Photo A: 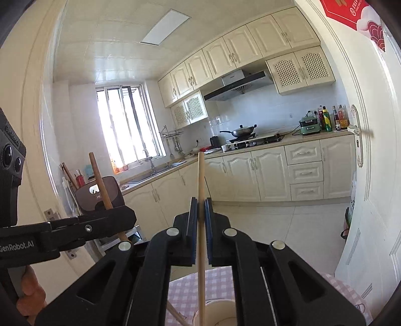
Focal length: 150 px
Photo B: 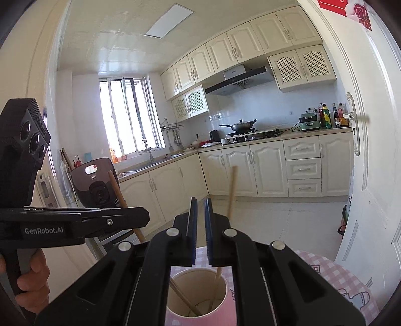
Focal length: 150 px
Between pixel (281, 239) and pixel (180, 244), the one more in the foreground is pixel (180, 244).
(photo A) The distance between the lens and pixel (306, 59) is 1.1 m.
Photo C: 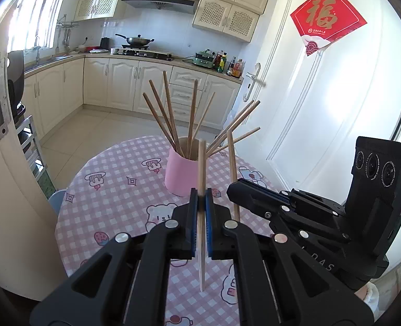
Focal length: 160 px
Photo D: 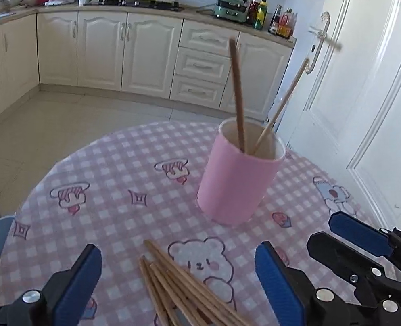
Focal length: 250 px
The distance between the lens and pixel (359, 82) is 0.6 m.
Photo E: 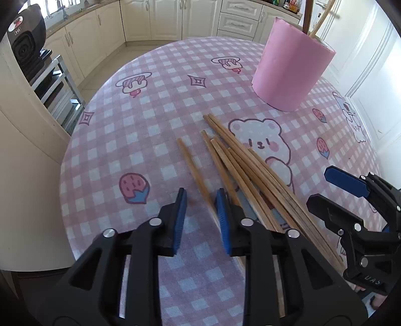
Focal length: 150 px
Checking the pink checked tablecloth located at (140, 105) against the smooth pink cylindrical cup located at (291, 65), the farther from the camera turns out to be the pink checked tablecloth.
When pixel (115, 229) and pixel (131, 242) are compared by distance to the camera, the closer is pixel (131, 242).
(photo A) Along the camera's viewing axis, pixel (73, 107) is 1.4 m out.
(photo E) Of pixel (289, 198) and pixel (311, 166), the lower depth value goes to pixel (289, 198).
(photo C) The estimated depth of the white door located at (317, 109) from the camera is 0.4 m.
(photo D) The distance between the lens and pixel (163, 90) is 1.9 m.
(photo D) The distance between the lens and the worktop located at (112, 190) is 0.3 m.
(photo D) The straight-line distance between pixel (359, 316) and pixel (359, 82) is 0.7 m.
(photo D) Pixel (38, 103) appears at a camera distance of 1.7 m.
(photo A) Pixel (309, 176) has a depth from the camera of 1.3 m.
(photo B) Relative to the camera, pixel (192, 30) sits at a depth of 1.4 m.
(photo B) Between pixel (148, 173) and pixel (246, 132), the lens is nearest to pixel (148, 173).
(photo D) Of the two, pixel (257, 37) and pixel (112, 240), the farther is pixel (257, 37).
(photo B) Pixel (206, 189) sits 2.3 m from the camera.
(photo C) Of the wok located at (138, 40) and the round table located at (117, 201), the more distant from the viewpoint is the wok.
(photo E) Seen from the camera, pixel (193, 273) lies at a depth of 0.1 m.
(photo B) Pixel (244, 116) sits 2.2 m from the camera.
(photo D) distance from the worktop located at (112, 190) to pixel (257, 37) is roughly 1.7 m
